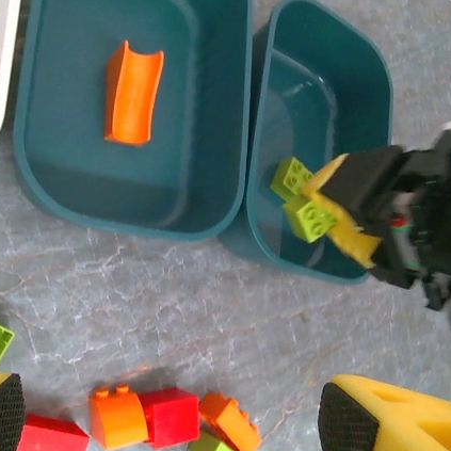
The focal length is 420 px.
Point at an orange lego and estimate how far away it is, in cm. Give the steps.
Position in the image: (220, 411)
Opposite edges: (205, 396), (258, 447)
Apparent span = √((258 − 205)² + (447 − 396)²) = 74 px
Real span ≈ 5.7 cm
Distance = focal length × real span / apparent span = 420 × 5.7 / 74 = 32.4 cm
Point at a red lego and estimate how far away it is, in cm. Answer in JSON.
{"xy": [49, 440], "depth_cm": 26.0}
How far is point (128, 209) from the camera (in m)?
0.333
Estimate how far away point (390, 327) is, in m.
0.485
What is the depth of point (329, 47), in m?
0.415
